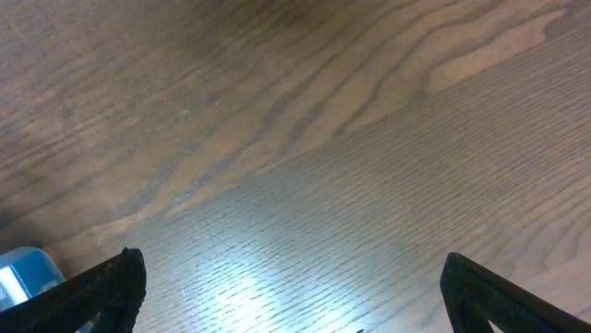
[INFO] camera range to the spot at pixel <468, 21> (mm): 226
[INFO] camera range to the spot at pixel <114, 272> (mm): 79
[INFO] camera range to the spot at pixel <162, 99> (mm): 220
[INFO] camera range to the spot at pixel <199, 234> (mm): 233
